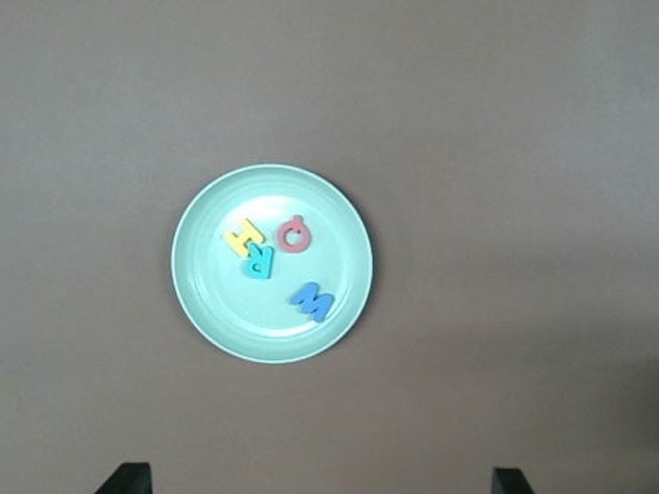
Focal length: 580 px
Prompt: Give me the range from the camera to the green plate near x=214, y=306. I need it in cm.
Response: 59.9 centimeters.

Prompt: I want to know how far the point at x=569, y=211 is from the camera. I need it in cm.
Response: 58.7 centimeters.

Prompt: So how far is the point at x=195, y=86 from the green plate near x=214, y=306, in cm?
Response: 22.2 centimeters.

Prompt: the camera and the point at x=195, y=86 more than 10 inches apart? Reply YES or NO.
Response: YES.

